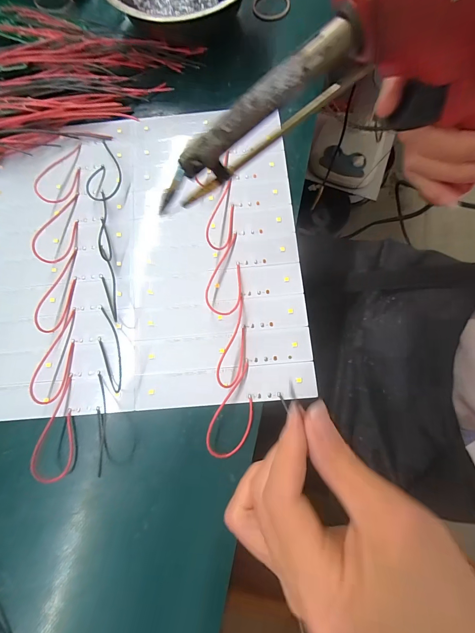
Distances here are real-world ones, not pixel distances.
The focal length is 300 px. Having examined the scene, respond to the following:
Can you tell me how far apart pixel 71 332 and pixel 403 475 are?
1.112 ft

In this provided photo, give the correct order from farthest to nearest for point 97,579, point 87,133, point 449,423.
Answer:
point 449,423 > point 87,133 > point 97,579

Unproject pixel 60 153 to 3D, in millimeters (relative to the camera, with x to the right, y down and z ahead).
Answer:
(-144, -133, 244)

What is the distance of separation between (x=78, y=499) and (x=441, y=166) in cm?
30.4

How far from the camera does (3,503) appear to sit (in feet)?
0.617

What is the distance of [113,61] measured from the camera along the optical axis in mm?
248

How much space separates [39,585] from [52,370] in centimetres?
12.5

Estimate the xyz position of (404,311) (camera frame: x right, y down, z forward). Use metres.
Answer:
(0.173, -0.005, 0.320)

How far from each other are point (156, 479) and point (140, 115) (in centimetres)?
28.0

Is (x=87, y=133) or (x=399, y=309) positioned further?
(x=399, y=309)

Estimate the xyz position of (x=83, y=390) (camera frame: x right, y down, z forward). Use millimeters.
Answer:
(-104, 50, 201)

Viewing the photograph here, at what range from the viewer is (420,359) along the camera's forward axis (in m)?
0.300

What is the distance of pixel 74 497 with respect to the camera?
18.7cm

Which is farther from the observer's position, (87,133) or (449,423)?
(449,423)

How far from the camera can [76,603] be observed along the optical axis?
0.573 ft

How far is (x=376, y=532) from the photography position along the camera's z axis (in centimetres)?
12.5

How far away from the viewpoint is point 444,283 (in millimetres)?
329

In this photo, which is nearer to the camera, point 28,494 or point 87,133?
point 28,494

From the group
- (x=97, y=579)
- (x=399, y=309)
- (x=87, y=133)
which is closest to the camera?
(x=97, y=579)

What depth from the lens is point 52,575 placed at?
0.177 metres

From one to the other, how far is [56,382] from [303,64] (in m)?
0.223

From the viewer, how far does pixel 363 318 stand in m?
0.341

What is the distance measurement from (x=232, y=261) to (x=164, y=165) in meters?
0.097
